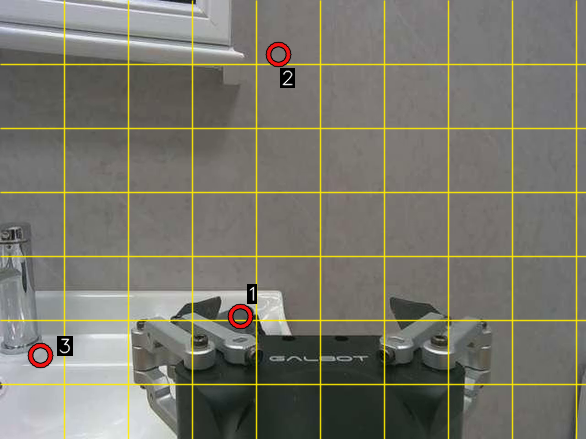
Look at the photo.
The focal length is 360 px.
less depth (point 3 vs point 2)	point 3
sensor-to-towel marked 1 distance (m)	0.568
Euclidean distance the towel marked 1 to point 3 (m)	0.296
